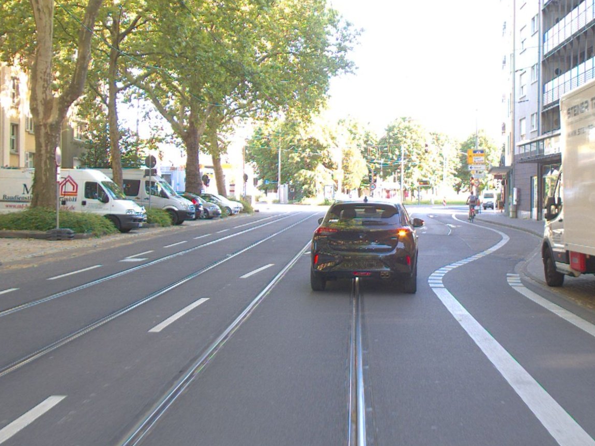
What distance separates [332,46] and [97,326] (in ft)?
163

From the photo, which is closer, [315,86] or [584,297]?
[584,297]

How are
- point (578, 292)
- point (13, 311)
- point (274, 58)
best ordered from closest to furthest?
point (13, 311)
point (578, 292)
point (274, 58)

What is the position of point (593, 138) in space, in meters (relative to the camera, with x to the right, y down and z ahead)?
(4.20, -1.15, 11.49)

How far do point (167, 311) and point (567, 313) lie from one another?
533 cm

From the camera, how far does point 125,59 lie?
45.1m

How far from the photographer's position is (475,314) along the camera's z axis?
10757 mm

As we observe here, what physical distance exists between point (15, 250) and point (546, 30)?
109 feet

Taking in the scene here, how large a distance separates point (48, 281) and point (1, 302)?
2899 millimetres

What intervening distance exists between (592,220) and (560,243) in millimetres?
2262

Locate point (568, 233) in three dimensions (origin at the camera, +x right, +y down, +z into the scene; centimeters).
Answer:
(435, 16, 1311)

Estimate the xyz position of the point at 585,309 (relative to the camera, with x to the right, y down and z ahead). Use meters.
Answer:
(4.02, 1.16, 11.39)

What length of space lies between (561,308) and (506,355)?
380 cm

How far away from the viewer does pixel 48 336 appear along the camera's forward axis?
9.27 metres

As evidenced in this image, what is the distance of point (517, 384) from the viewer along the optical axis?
6807mm

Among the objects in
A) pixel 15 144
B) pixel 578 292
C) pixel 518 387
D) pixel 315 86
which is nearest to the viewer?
pixel 518 387

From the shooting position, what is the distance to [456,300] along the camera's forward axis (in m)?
12.3

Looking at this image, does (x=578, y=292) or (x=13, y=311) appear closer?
(x=13, y=311)

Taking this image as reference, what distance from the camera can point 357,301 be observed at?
12.4 metres

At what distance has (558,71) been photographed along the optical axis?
4252 centimetres

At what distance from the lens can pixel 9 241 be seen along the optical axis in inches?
1085

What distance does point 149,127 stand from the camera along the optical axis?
228 feet

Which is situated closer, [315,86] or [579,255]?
[579,255]
